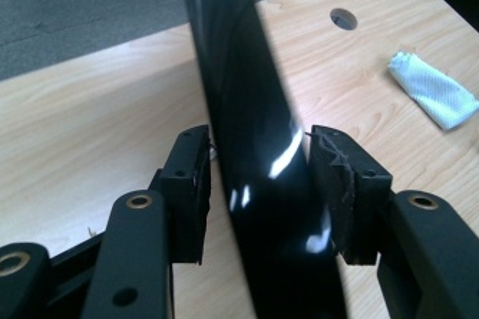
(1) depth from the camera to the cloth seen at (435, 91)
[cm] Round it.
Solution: ~45cm
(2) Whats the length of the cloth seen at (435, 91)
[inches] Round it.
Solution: ~5in
